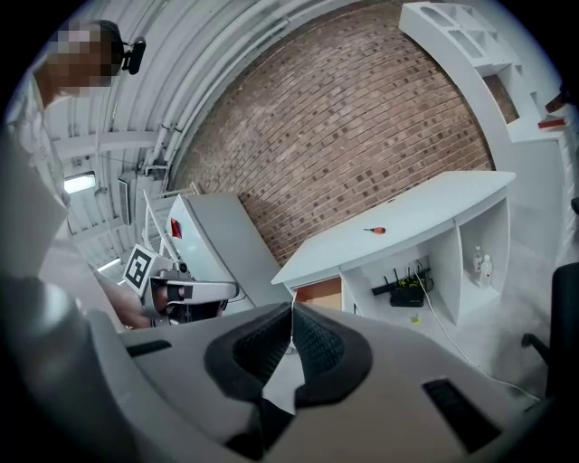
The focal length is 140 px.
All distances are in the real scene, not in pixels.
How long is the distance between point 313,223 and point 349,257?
2.209 ft

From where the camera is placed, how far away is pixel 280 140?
998 millimetres

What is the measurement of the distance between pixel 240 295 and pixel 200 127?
1.957 metres

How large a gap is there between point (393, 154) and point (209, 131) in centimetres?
183.7

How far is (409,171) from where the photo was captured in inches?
28.59

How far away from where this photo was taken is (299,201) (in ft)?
3.672

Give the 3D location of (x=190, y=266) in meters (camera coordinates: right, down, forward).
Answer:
(-0.876, 0.281, 1.004)

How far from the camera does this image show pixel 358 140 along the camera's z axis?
0.797 metres

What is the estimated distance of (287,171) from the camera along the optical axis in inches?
42.15

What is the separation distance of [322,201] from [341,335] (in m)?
1.059

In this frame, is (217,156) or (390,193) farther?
(217,156)

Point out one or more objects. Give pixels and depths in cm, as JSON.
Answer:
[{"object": "screwdriver", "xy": [374, 230], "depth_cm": 52.6}, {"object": "router", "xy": [402, 292], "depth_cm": 86.0}]

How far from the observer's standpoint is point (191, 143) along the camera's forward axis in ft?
4.491

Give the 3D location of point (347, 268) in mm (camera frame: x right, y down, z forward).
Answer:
(223, 136, 507)

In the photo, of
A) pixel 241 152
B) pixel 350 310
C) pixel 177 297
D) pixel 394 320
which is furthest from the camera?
pixel 241 152

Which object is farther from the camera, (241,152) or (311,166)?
(241,152)

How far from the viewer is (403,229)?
0.414 meters

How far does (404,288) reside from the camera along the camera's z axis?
0.871 m
